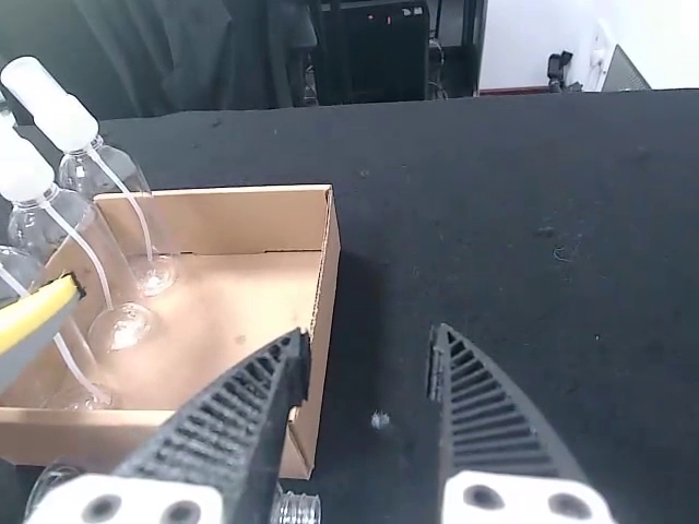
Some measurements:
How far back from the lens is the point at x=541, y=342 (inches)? Depth: 9.8 in.
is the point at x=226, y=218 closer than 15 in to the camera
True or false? true
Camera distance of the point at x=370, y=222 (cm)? Estimated at 32.2 cm.
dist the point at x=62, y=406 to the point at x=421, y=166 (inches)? Approximately 10.4 in.
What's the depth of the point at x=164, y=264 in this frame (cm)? Its depth is about 30.7 cm.
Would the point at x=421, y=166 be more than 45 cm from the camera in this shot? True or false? false
